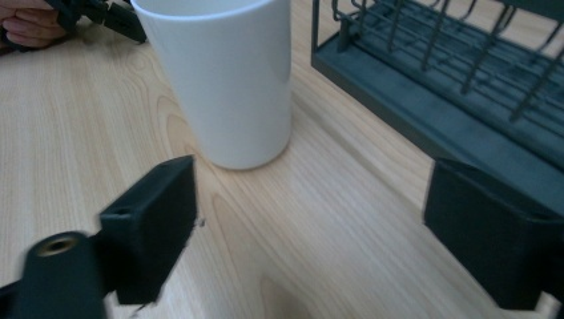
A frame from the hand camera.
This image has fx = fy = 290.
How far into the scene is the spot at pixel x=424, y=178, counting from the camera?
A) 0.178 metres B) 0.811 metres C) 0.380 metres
A
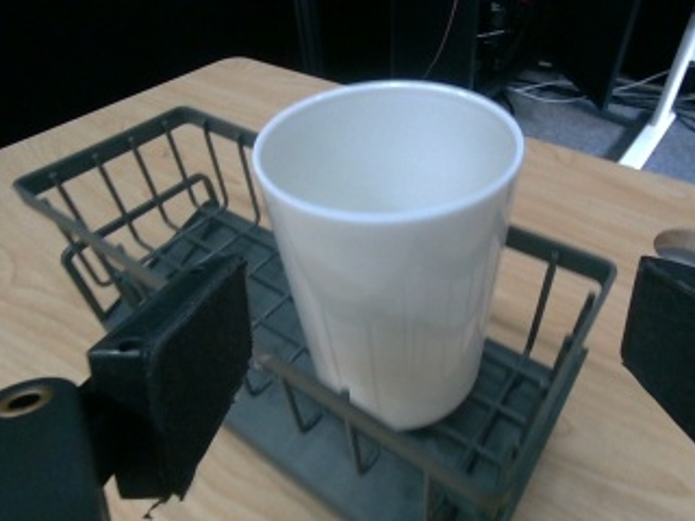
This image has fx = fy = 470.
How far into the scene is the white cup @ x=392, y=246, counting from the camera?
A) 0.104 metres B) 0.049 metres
A
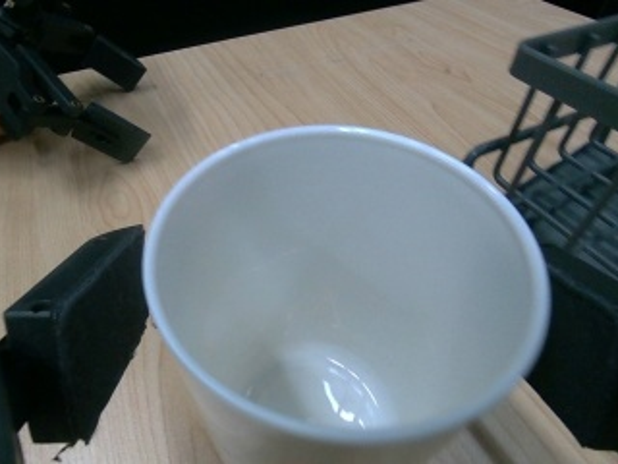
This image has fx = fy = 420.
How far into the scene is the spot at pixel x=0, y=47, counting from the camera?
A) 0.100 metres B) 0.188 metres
B
